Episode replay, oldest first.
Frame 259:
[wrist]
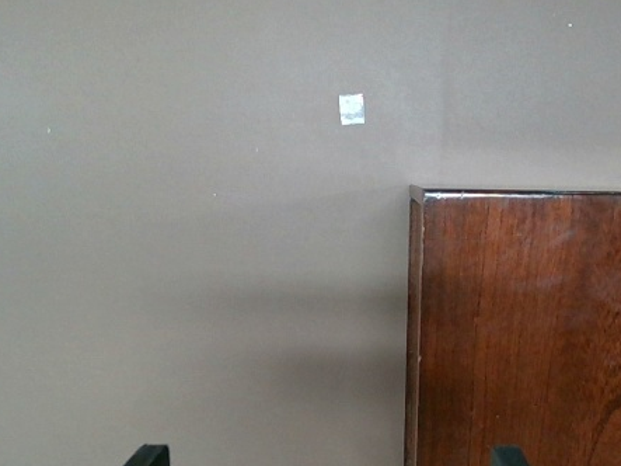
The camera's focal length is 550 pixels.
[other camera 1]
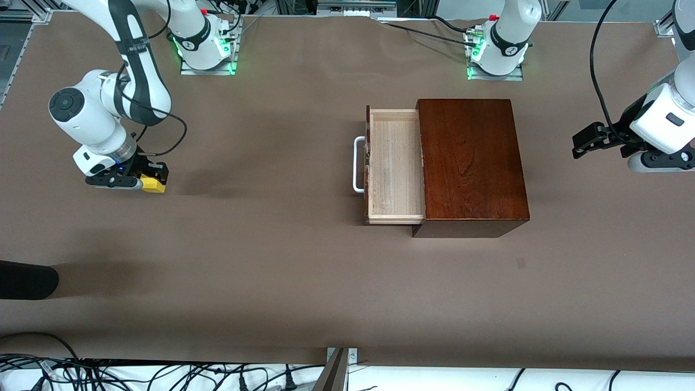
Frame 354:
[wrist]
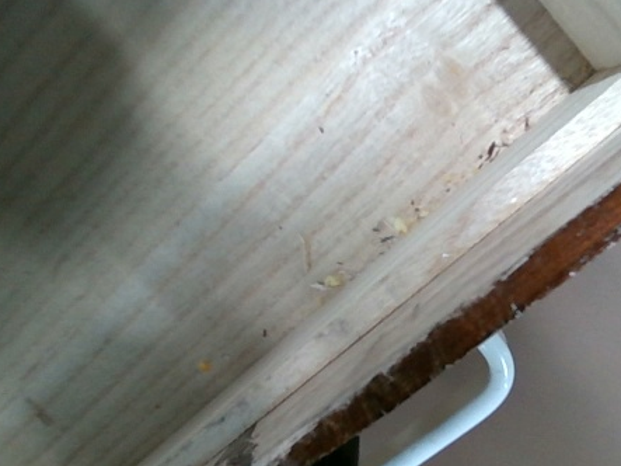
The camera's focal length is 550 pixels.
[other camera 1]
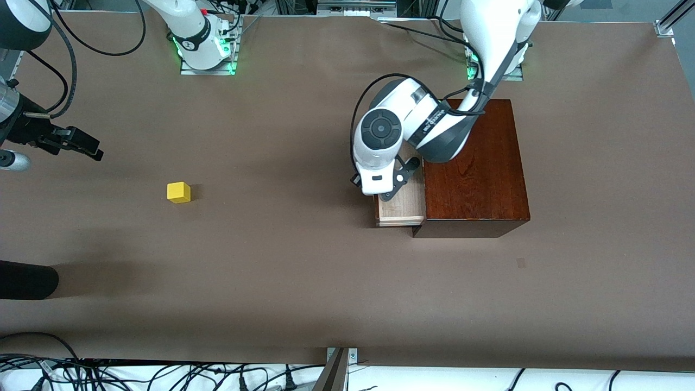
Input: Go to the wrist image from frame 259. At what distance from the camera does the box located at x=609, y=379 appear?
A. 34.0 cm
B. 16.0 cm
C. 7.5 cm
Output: A. 34.0 cm
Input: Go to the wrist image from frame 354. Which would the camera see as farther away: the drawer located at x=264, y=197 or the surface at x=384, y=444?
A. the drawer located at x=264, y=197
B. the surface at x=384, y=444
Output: B. the surface at x=384, y=444
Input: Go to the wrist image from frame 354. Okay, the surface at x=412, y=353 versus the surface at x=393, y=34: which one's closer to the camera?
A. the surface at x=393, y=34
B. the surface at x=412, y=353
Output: B. the surface at x=412, y=353
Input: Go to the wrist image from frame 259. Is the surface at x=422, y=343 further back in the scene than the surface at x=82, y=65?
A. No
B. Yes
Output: A. No
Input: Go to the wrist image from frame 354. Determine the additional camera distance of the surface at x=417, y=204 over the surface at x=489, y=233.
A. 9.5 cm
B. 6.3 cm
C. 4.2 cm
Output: C. 4.2 cm
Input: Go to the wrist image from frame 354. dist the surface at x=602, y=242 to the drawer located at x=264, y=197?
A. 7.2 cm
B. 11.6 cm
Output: B. 11.6 cm
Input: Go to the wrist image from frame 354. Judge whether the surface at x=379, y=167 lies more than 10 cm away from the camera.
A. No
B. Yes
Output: B. Yes
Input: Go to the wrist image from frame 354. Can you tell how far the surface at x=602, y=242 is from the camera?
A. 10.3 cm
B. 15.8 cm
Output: A. 10.3 cm
